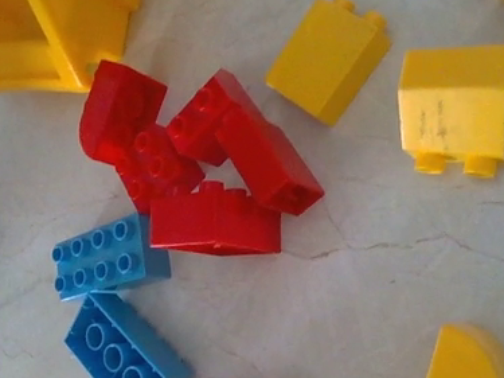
Sweeping your eyes across the image from left to right, which do you reach first, the blue bricks at [127, 361] or the yellow bricks at [329, 54]? the blue bricks
A person stands across from the camera looking straight at it. To that person, is the blue bricks at [127, 361] on the left or right side of the yellow bricks at [329, 54]? right
If you slide a sheet of paper down over the printed photo from its top edge, which of the yellow bricks at [329, 54] or the red bricks at [215, 222] gets hidden first? the yellow bricks
